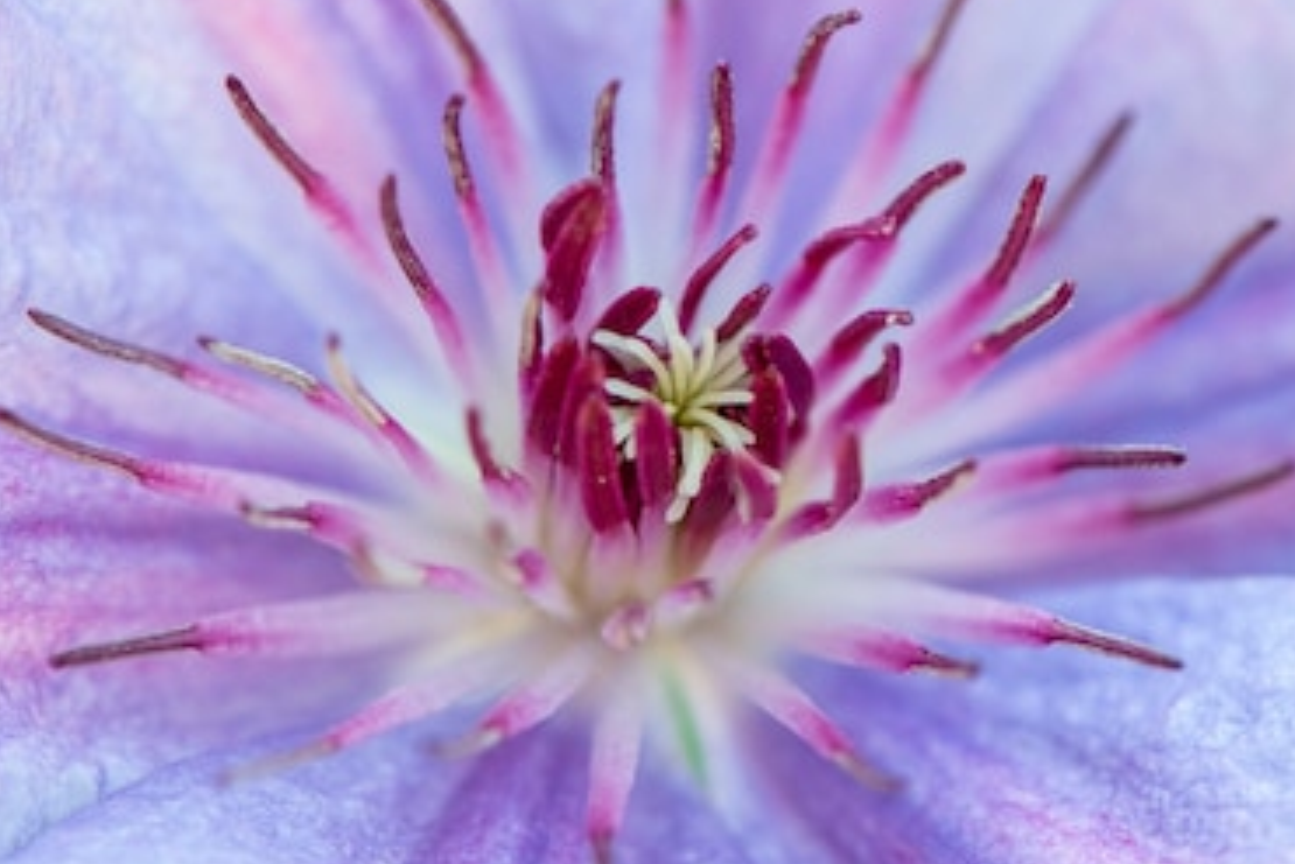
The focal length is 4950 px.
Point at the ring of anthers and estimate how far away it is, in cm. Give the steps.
Pixel: (666, 425)
Endpoints: (5, 425), (1286, 466)
Size in the image = √((1286 - 5)² + (466 - 425)²) = 1282 px
Actual size ≈ 4.1 cm
Distance = focal length × actual size / size in the image = 4950 × 4.1 / 1282 = 15.8 cm
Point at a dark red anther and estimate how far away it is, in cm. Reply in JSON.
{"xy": [715, 148], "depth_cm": 15.8}
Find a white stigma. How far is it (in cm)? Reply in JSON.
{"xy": [680, 397], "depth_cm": 15.7}
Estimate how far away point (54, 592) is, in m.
0.151
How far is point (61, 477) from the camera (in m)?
0.152
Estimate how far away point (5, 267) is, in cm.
15.0
